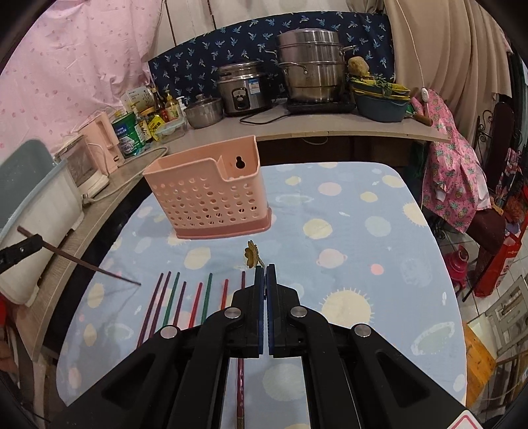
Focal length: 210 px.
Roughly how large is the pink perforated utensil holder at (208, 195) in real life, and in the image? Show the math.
Real size ≈ 16.2 cm
Edge pixels: (198, 146), (217, 238)
Size in the image = √((217 - 198)² + (238 - 146)²) = 94 px
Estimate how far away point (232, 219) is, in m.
0.34
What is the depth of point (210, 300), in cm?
26.5
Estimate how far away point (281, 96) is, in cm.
104.7
